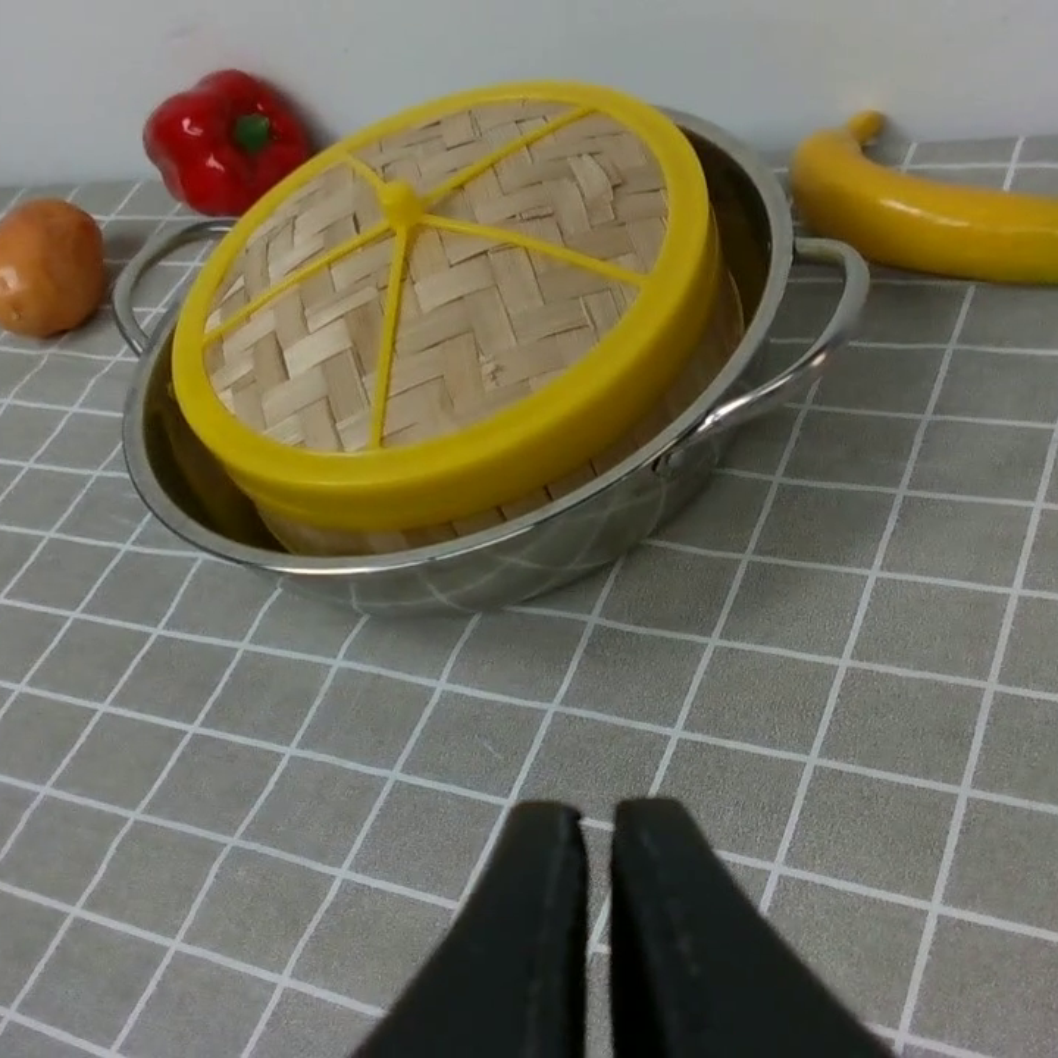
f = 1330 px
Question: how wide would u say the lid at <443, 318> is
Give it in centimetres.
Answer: 22.1 cm

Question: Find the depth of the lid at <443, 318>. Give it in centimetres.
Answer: 50.4 cm

